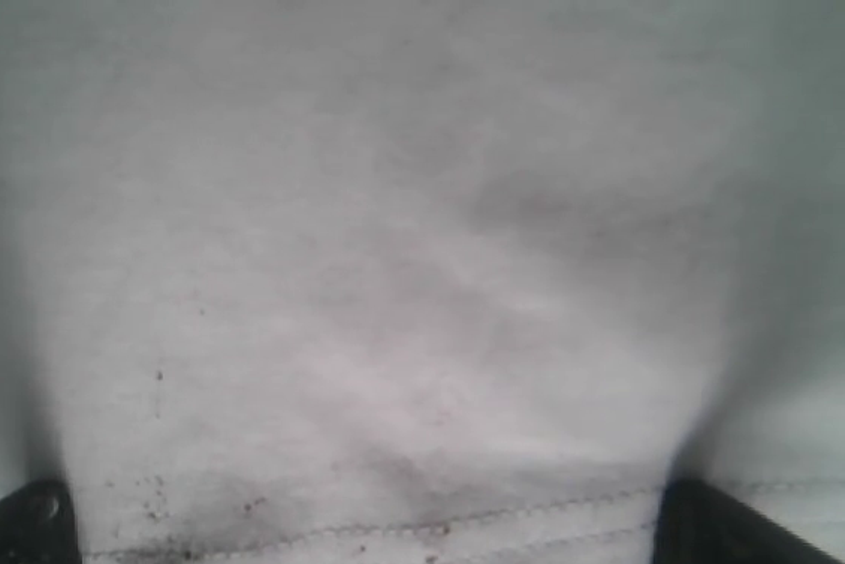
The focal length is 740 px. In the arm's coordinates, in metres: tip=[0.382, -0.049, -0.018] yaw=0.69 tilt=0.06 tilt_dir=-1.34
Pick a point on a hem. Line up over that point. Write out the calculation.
Hem: pixel (401, 558)
Going straight down, the gripper lands at: (373, 525)
Error right in the image ≈ 0.004 m
Error up in the image ≈ -0.006 m
Image right, in the arm's axes = (cos(yaw), sin(yaw)) = (cos(0.69), sin(0.69)) = (0.771, 0.637)
Image up, in the arm's axes = (-sin(yaw), cos(yaw)) = (-0.637, 0.771)
Move = error right * image right + error up * image up = 0.004 * (0.771, 0.637) + (-0.006) * (-0.637, 0.771) = (0.007, -0.002) m
New position = tip + move = (0.382, -0.049) + (0.007, -0.002) = (0.389, -0.051) m
Distance to move = sqrt(0.007^2 + (-0.002)^2) = 0.007 m
Lined up before the move (within 0.02 m)? 0.007 < 0.02, so yes
